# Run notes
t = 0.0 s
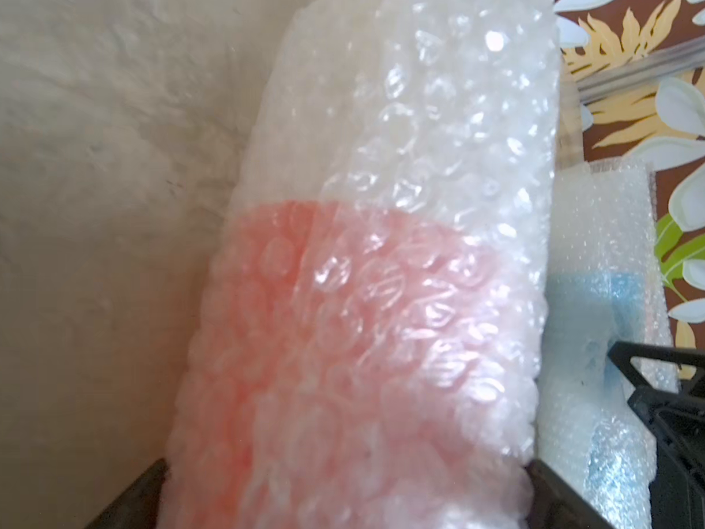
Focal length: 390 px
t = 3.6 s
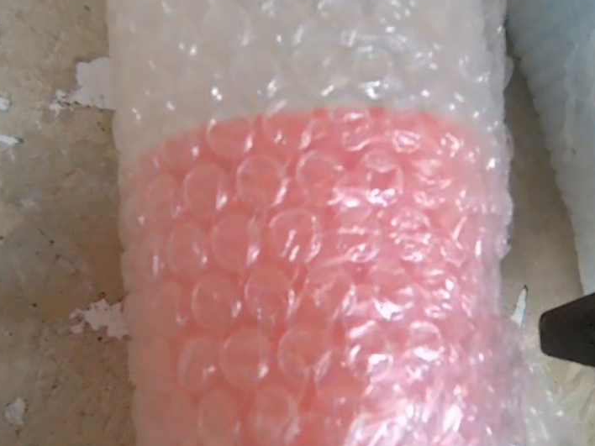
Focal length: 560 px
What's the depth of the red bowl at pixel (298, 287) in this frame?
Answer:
9.7 centimetres
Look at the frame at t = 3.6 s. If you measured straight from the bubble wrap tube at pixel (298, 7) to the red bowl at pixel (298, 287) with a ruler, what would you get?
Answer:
5.0 centimetres
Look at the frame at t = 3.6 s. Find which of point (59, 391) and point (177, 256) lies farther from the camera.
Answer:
point (59, 391)
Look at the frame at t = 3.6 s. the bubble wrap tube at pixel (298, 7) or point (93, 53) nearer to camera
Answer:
the bubble wrap tube at pixel (298, 7)
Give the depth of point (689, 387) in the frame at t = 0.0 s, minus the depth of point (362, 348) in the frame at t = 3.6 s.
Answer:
19.6 centimetres
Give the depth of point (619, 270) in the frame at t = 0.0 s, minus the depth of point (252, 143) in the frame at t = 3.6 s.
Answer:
22.2 centimetres
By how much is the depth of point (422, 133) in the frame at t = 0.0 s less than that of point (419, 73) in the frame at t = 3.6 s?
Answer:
3.0 centimetres
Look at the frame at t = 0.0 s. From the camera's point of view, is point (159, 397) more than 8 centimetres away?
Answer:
yes
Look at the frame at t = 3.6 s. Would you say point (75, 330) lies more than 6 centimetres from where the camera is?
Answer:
yes
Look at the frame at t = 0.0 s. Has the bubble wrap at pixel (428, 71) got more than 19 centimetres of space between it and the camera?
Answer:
no
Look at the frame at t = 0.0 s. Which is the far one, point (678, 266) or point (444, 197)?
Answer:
point (678, 266)
